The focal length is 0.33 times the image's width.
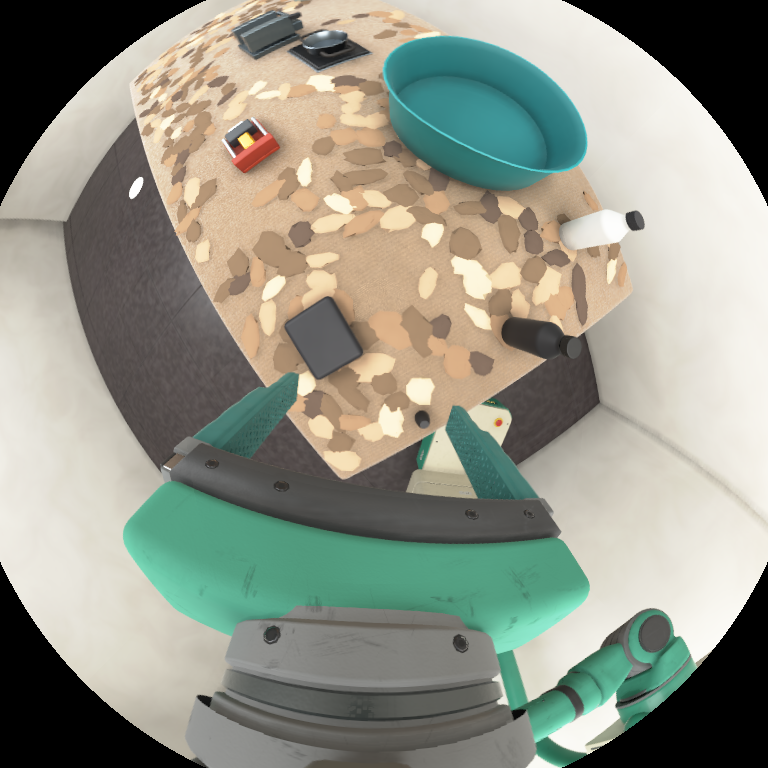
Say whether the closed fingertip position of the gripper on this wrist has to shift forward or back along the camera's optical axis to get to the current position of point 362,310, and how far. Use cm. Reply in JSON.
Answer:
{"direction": "forward", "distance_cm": 22.0}

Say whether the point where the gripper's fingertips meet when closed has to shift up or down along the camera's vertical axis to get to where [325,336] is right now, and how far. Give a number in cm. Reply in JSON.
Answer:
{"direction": "up", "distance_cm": 9.5}

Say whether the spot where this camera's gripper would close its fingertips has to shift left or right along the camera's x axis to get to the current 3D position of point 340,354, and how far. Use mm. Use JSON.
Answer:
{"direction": "left", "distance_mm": 65}

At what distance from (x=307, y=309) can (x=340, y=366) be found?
0.11 meters

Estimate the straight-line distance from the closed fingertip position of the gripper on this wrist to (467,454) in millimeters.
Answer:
86

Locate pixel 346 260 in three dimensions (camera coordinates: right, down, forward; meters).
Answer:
(-0.064, -0.212, 0.401)

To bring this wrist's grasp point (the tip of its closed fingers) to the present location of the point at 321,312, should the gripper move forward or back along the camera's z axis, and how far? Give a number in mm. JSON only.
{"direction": "forward", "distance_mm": 192}

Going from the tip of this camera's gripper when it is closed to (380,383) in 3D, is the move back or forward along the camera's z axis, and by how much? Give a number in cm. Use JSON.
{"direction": "forward", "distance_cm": 25.6}

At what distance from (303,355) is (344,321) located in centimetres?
9.2

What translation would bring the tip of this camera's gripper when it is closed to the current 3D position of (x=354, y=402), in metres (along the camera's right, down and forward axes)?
(-0.047, 0.019, 0.266)

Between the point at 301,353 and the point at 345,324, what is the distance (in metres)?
0.09

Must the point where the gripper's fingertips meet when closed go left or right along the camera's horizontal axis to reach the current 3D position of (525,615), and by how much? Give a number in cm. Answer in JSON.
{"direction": "right", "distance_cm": 4.1}

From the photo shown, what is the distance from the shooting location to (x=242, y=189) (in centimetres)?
34.4

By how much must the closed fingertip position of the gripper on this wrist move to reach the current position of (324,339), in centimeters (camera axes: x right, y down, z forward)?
(-9.1, -9.0, 20.6)

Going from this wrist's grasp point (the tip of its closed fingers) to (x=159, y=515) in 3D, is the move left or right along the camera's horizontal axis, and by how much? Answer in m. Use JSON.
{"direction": "left", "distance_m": 0.046}

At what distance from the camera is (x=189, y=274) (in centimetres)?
103.4

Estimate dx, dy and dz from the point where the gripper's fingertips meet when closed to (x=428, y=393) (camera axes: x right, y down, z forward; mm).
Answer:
(91, 2, 264)

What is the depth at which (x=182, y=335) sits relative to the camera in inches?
44.64

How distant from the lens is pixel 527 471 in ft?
4.33

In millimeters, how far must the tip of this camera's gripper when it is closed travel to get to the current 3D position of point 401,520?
146
